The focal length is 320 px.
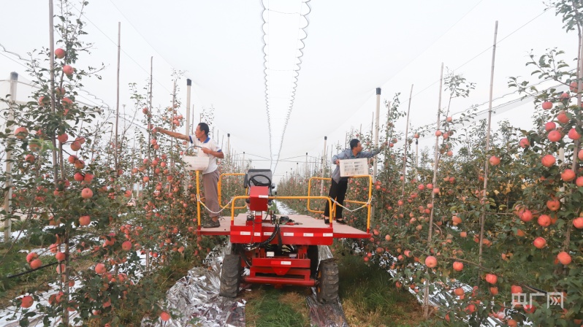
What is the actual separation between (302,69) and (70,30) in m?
3.53

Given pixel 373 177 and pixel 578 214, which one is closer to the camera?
pixel 578 214

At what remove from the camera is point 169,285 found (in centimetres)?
415

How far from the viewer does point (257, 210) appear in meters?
3.51

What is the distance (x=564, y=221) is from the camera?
1591mm

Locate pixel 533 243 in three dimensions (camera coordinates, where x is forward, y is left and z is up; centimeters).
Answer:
(176, -134, -44)

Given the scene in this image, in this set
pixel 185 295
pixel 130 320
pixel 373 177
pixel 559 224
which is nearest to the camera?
pixel 559 224

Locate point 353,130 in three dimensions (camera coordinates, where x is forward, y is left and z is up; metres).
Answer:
(9.98, -1.94, 1.04)

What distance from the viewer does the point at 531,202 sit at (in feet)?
5.94

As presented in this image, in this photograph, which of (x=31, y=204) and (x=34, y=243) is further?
(x=34, y=243)

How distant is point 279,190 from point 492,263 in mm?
24402

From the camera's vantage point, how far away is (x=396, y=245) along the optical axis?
3.81 meters

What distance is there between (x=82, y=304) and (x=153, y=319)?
483 millimetres

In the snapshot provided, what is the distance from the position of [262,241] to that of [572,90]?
295cm

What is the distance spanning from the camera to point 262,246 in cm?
376

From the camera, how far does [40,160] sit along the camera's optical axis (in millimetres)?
1735

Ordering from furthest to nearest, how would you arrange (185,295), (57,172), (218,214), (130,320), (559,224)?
(218,214) > (185,295) > (130,320) > (57,172) > (559,224)

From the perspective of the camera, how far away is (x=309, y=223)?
14.2ft

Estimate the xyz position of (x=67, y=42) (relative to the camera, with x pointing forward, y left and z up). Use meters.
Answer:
(2.08, 1.46, 0.79)

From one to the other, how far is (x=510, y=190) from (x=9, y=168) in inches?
320

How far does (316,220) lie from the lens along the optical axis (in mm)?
4965

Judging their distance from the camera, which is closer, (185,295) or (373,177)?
(185,295)

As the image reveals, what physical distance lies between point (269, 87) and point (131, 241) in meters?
4.36
